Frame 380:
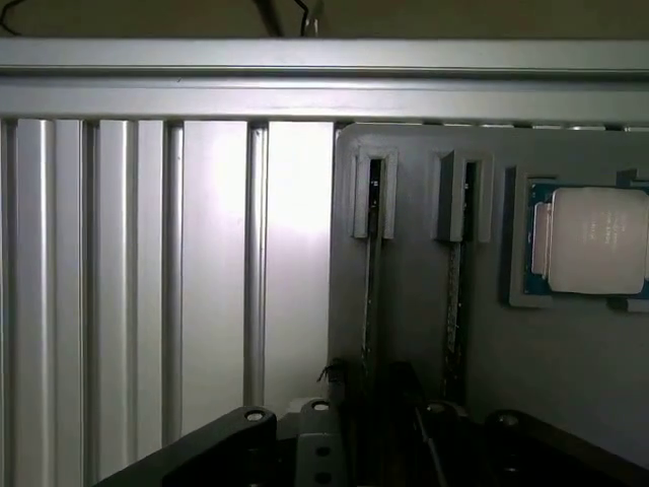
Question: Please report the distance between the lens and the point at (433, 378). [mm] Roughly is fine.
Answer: 174

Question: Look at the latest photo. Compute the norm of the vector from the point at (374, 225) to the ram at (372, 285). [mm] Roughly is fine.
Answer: 27

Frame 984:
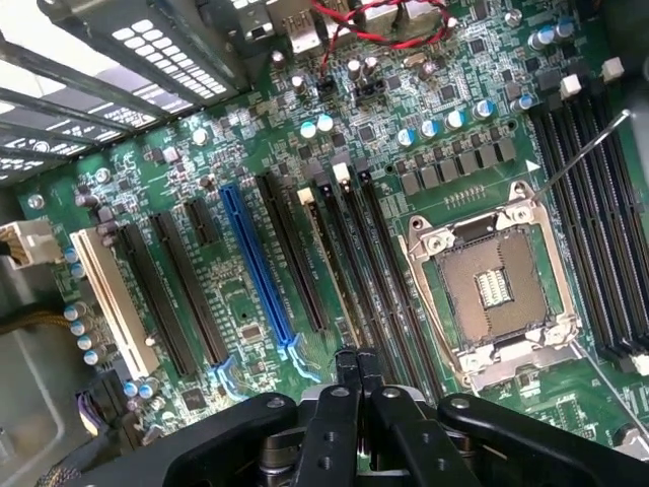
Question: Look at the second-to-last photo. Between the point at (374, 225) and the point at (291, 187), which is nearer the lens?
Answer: point at (374, 225)

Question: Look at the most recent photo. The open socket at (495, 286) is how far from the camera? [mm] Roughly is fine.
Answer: 216

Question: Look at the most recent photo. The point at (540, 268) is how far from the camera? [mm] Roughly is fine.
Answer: 214

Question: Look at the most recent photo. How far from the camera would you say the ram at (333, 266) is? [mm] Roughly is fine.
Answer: 216

